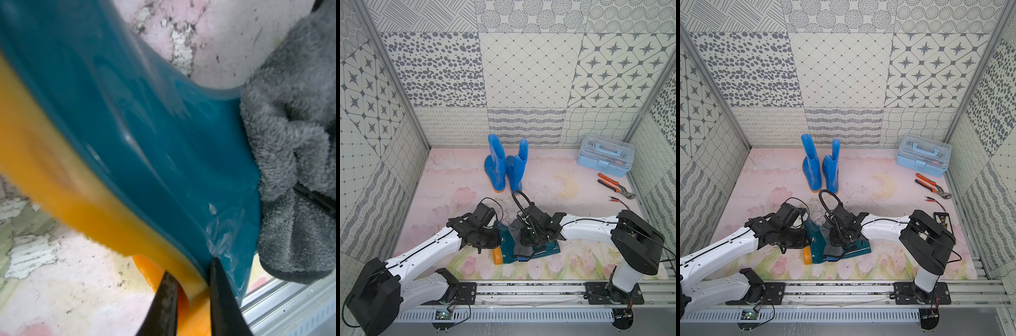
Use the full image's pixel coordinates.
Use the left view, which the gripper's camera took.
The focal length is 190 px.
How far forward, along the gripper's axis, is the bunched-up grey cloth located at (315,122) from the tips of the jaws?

Roughly 44 millimeters

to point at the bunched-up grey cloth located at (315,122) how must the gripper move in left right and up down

Right: 70 millimeters, up: 59 millimeters

